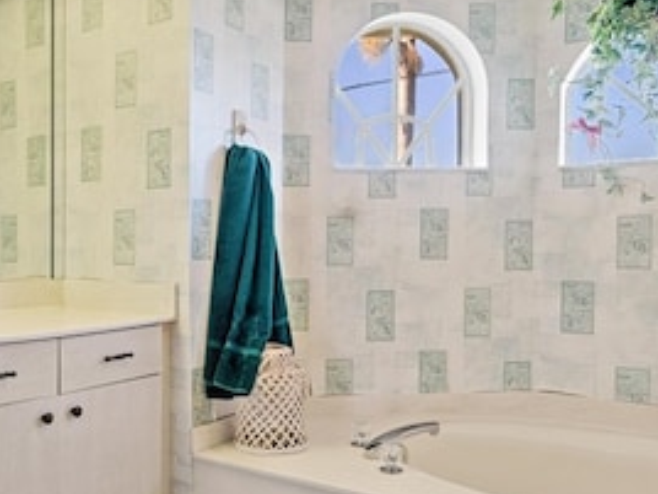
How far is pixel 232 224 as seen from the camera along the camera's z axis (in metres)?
2.26

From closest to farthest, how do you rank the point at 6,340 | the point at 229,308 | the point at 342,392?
1. the point at 6,340
2. the point at 229,308
3. the point at 342,392

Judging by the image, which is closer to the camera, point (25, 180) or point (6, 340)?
point (6, 340)

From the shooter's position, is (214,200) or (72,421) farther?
(214,200)

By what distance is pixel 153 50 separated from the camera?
7.33 feet

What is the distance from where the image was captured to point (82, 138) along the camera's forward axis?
2.37m

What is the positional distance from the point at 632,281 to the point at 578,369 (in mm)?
377

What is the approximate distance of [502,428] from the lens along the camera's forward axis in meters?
2.87

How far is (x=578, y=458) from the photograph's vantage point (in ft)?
9.02

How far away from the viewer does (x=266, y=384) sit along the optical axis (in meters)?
2.30

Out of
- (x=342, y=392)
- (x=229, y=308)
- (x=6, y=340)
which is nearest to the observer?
(x=6, y=340)

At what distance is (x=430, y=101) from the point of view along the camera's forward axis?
3.06 metres

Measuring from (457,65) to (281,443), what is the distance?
169 centimetres

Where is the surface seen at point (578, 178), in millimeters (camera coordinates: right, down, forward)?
(878, -256, 2966)

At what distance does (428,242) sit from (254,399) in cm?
103

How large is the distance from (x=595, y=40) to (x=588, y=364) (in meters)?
1.18

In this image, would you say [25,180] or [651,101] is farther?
[651,101]

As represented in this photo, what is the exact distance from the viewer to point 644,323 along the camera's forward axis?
9.42 ft

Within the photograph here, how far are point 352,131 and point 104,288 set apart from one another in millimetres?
1211

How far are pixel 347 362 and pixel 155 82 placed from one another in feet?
4.28

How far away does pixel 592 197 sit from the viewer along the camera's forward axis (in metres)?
2.95

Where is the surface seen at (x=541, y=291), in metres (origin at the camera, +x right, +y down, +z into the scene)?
(0.77, 0.17, 3.02)

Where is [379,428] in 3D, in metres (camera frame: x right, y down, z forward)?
(0.15, 0.66, 2.70)
